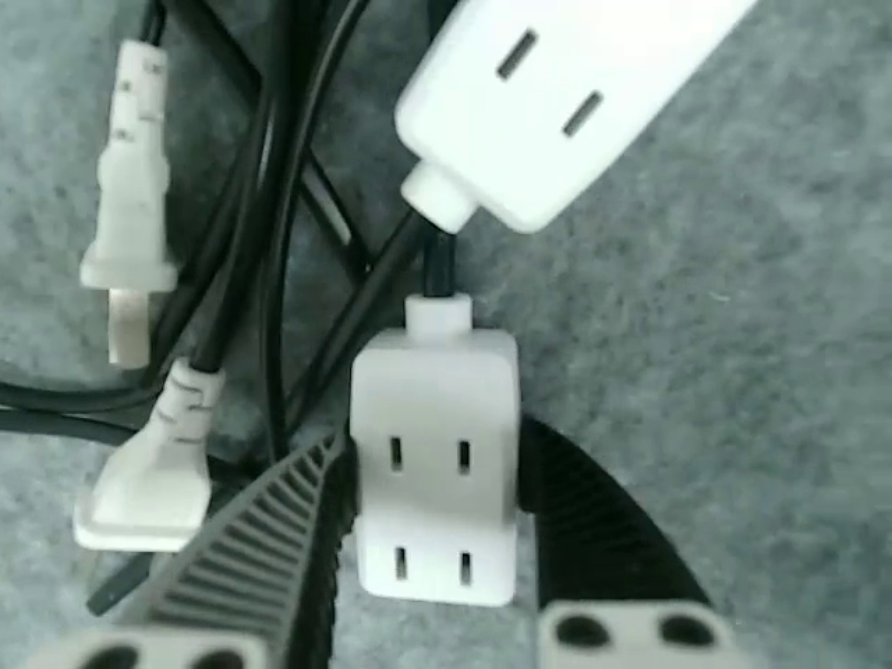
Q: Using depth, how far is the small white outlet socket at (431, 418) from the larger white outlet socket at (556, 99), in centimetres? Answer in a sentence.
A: As the crow flies, the small white outlet socket at (431, 418) to the larger white outlet socket at (556, 99) is 5.2 centimetres.
